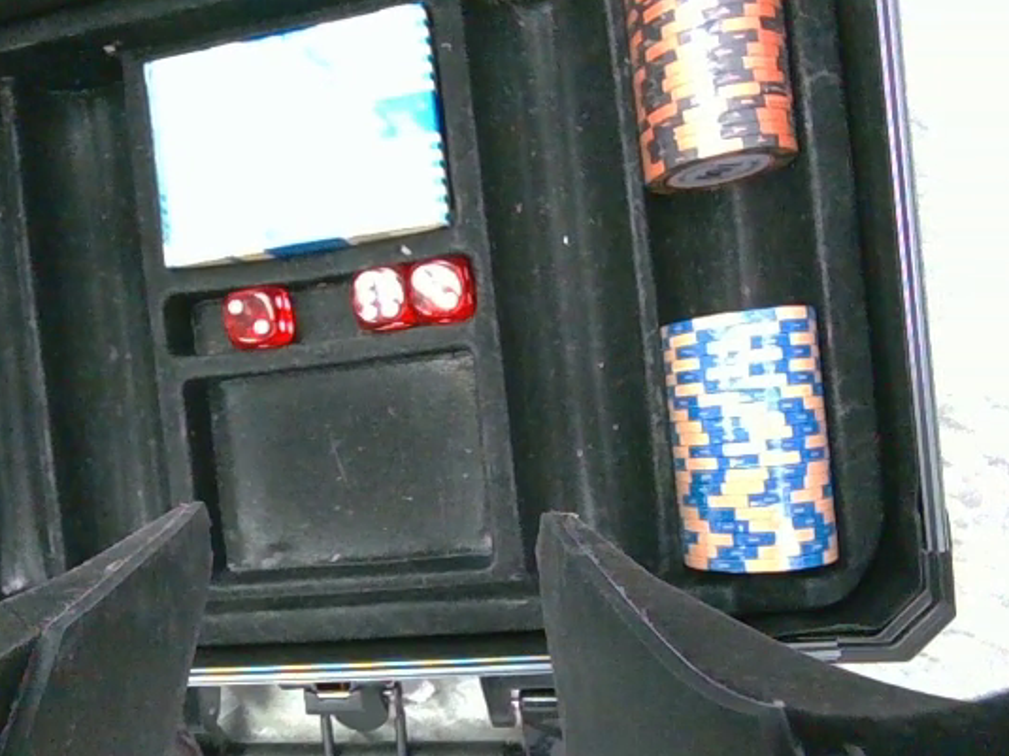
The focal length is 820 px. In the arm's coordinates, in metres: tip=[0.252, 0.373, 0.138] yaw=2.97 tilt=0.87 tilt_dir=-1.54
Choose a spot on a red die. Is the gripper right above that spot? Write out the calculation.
Red die: pixel (261, 323)
Where the gripper would land: (469, 474)
Error right in the picture ~ -0.063 m
Error up in the picture ~ 0.048 m
Picture right, in the arm's axes = (cos(yaw), sin(yaw)) = (cos(2.97), sin(2.97)) = (-0.985, 0.171)
Picture up, in the arm's axes = (-sin(yaw), cos(yaw)) = (-0.171, -0.985)
Move = error right * picture right + error up * picture up = -0.063 * (-0.985, 0.171) + 0.048 * (-0.171, -0.985) = (0.054, -0.058) m
New position = tip + move = (0.252, 0.373) + (0.054, -0.058) = (0.306, 0.315) m
Distance to move = sqrt(0.054**2 + (-0.058)**2) = 0.079 m
Lined up (within 0.02 m)? 0.079 >= 0.02, so no
